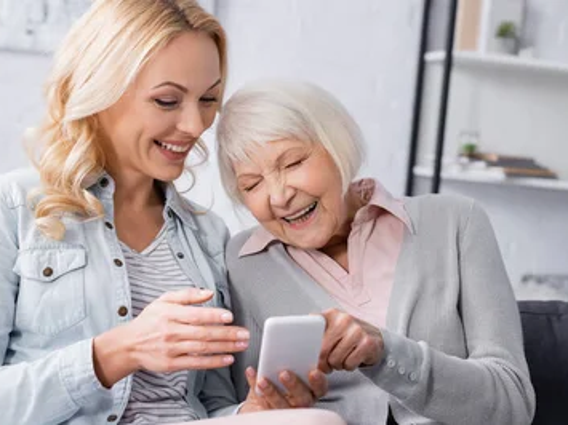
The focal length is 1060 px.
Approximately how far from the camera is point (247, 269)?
1.88 meters

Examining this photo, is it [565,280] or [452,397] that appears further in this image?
[565,280]

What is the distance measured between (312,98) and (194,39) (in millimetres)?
229

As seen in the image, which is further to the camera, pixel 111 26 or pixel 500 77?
pixel 500 77

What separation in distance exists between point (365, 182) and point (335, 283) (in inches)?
9.1

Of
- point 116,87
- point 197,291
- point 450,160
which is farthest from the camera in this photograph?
point 450,160

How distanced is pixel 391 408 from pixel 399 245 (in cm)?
29

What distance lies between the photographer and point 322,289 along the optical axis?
1847mm

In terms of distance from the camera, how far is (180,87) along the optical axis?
5.63ft

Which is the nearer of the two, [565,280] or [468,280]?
[468,280]

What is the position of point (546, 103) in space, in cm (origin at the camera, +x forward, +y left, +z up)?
(372, -93, 39)

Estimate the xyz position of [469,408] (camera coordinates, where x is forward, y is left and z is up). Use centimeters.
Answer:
(165, -29, -31)

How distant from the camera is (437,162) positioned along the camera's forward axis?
3295 millimetres

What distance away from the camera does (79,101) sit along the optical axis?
1.68 meters

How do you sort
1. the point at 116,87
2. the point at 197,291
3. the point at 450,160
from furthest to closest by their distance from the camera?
the point at 450,160
the point at 116,87
the point at 197,291

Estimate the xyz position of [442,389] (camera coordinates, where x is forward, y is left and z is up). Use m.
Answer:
(1.63, -0.25, -0.27)

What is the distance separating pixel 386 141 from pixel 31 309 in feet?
6.88

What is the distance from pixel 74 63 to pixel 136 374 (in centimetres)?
51

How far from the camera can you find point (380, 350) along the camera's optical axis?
156cm

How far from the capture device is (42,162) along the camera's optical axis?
5.63ft

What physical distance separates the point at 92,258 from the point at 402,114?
2.04 metres

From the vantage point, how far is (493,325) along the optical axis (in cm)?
177

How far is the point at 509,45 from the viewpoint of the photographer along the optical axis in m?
3.48
